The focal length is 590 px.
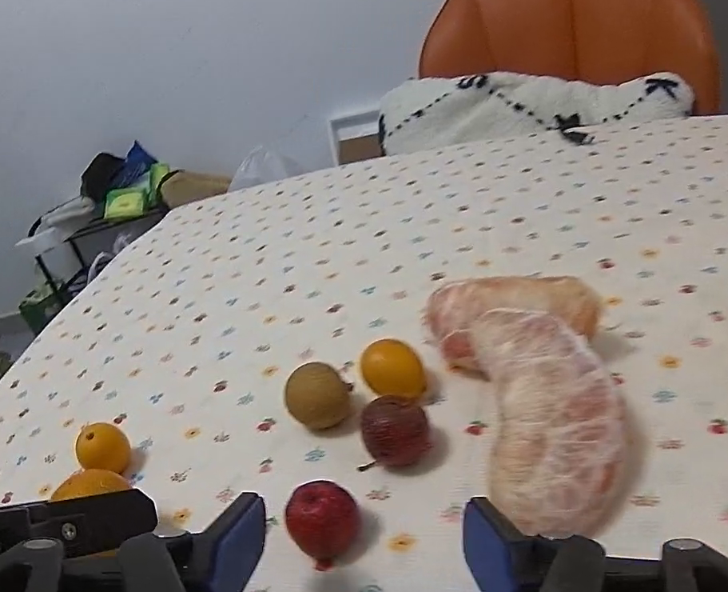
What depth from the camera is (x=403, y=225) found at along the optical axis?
15.04 inches

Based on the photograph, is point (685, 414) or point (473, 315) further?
point (473, 315)

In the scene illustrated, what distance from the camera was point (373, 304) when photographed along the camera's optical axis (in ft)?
1.00

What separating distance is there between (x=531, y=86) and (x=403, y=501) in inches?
29.08

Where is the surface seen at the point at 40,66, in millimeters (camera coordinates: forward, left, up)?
(1761, 1114, 832)

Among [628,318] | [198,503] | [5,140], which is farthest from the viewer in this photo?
[5,140]

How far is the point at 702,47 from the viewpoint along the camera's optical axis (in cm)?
65.6

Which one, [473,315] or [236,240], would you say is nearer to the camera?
[473,315]

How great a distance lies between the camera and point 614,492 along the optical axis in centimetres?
16.6

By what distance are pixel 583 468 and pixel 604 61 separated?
0.83m

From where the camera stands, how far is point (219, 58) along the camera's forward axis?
168.0 centimetres

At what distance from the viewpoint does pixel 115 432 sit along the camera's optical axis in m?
0.24

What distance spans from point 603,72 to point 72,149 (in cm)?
178.3

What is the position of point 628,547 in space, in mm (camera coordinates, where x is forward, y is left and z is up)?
(148, -76, -70)

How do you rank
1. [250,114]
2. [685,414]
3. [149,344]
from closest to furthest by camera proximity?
[685,414] < [149,344] < [250,114]

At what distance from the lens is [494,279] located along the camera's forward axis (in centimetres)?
23.3

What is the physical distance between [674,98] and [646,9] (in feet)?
0.55

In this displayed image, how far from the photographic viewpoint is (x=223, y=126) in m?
1.79

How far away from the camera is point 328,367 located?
231 mm

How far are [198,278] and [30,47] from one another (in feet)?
6.23

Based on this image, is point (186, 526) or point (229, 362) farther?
point (229, 362)

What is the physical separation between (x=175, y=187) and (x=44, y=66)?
2.414 feet

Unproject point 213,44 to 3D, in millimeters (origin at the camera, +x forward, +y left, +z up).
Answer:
(1662, 447, 769)
